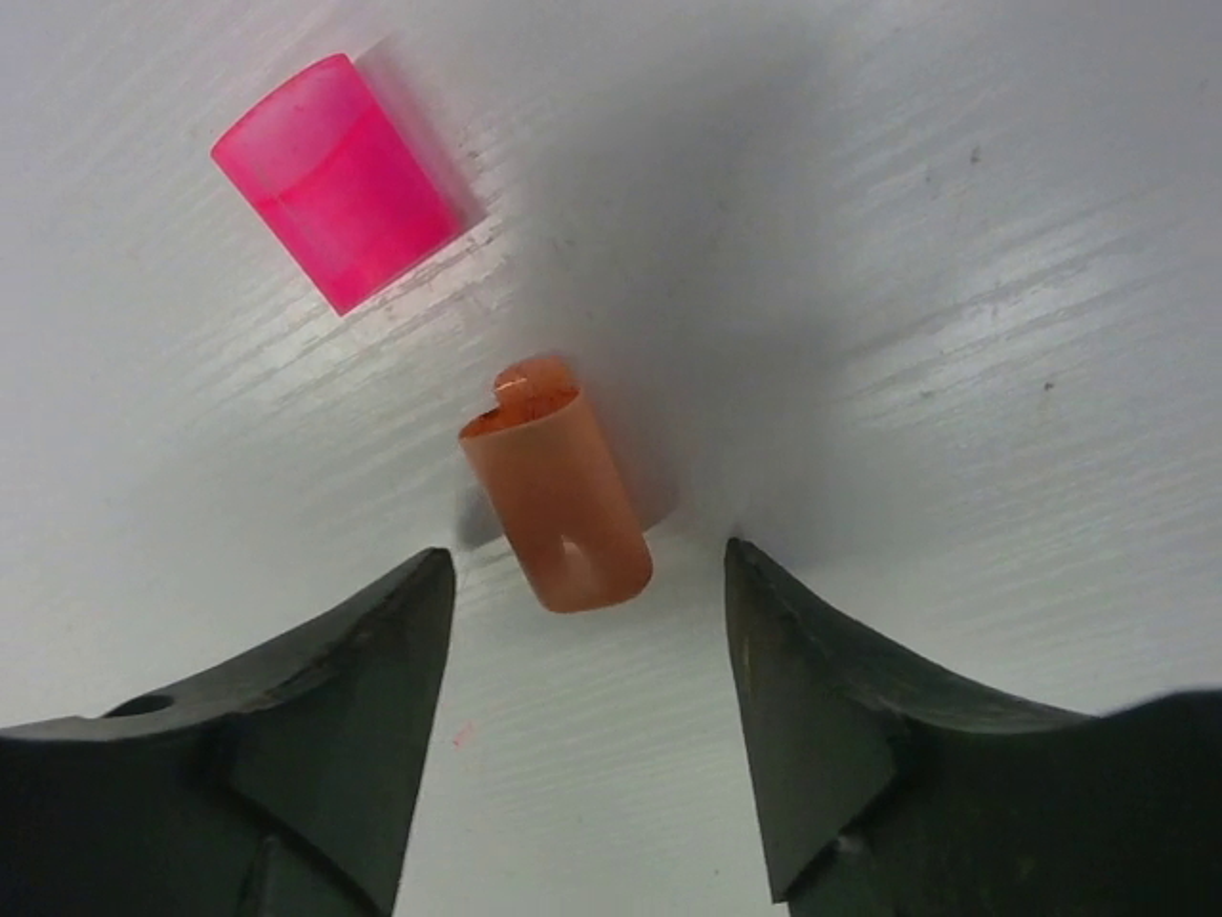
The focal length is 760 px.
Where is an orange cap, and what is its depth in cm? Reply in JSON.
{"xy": [541, 459], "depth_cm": 12.6}
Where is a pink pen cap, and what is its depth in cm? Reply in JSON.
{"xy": [316, 157], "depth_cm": 11.5}
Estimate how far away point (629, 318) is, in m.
0.13
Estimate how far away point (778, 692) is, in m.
0.10
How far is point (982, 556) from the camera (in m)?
0.15
